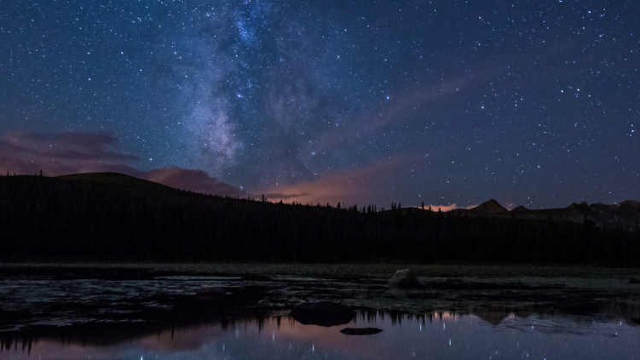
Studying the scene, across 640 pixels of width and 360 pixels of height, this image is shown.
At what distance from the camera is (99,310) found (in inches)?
1100

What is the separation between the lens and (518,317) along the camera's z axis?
26.1 metres

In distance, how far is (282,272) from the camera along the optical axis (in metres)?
78.1

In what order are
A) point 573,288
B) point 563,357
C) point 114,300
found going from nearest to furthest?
1. point 563,357
2. point 114,300
3. point 573,288

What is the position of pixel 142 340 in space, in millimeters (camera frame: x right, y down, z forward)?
(-6149, 5691, 18873)

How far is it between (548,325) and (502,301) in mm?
11528

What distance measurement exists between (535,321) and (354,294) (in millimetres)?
17580

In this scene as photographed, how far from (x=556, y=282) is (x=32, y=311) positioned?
50.6 metres

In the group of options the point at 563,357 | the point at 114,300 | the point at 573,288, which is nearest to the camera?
the point at 563,357

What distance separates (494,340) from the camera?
19833 mm

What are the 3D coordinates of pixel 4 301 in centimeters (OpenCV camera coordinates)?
(-1826, 722, 3172)

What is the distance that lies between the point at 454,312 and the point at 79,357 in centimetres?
1871

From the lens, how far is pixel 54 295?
118ft

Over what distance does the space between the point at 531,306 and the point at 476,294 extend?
8.42m

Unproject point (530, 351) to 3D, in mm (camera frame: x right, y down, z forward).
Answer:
(6910, 5694, 17573)

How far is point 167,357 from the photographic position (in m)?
16.2

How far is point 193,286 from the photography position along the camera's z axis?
155ft

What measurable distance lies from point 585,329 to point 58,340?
66.7 ft

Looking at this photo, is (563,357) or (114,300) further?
(114,300)

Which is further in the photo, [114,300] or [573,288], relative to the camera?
[573,288]

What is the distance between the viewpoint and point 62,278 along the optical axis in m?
56.2

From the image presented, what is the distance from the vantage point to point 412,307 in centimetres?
3052
